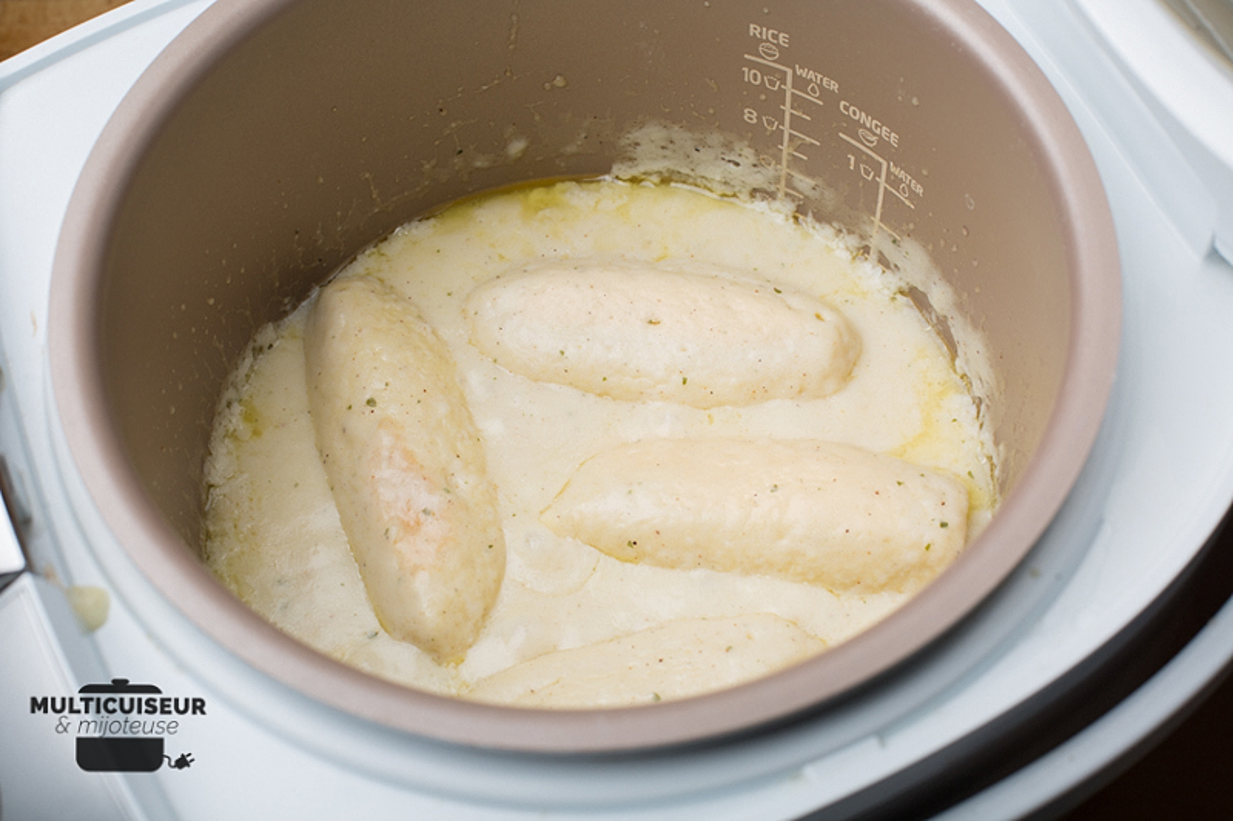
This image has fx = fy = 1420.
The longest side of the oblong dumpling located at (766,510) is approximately 0.110 m.
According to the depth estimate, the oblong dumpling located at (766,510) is 0.381 m from the camera.
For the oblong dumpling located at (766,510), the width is 0.035 m.
